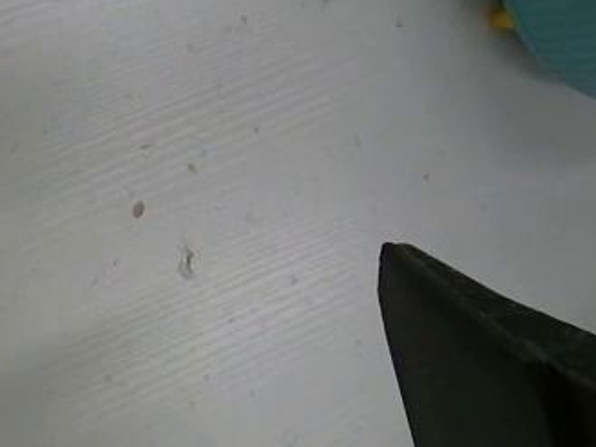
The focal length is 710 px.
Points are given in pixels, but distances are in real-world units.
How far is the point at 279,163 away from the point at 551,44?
0.120 metres

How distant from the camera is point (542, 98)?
13.02 inches

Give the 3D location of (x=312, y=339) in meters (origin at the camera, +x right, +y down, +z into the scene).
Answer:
(0.005, 0.046, 0.290)

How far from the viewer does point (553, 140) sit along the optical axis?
0.337 meters

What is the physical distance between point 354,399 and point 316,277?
0.183 feet

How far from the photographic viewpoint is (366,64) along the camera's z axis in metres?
0.286

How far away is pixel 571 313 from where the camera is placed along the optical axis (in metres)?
0.356

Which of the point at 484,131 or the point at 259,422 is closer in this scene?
the point at 259,422

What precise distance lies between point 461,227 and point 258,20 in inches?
5.01

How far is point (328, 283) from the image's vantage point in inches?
11.44

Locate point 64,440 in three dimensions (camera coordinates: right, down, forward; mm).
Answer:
(-83, 77, 247)

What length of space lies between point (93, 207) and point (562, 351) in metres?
0.182

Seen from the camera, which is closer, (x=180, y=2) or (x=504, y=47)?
(x=180, y=2)

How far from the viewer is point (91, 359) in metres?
0.248

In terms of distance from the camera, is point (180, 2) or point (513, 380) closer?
point (513, 380)

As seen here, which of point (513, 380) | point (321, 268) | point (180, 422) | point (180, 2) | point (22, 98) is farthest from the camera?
point (321, 268)

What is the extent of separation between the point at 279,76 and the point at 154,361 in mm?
116

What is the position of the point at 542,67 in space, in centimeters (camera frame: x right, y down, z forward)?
(10.7, -7.0, 32.8)

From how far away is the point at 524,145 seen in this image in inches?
12.96

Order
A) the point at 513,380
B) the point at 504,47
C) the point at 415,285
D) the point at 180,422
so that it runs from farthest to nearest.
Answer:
the point at 504,47
the point at 180,422
the point at 415,285
the point at 513,380

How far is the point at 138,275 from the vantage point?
0.826ft

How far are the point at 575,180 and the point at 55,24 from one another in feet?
0.801

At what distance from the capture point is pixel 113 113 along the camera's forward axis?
239mm
